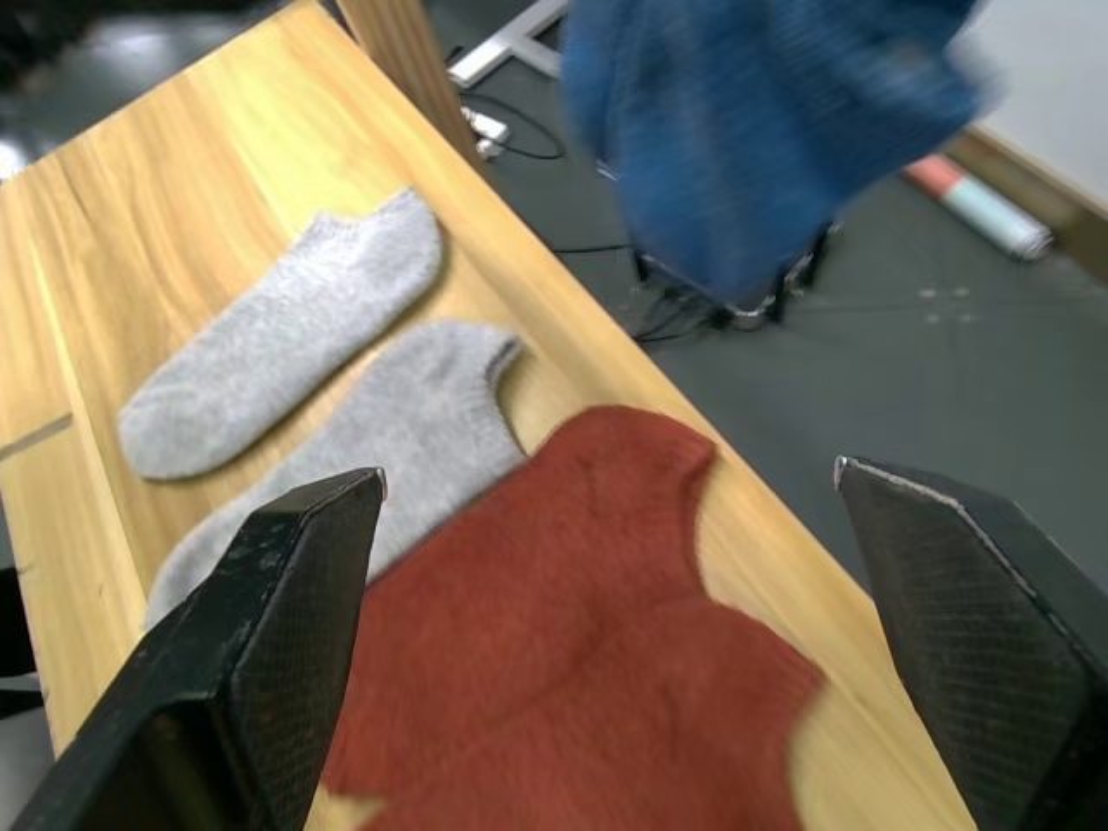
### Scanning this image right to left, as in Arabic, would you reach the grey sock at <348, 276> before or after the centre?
After

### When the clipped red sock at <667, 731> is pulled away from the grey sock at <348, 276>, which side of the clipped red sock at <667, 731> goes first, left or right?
Right

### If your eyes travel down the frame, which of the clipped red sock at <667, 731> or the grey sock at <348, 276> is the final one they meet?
The clipped red sock

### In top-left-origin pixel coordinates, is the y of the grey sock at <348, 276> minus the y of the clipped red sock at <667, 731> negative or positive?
Negative

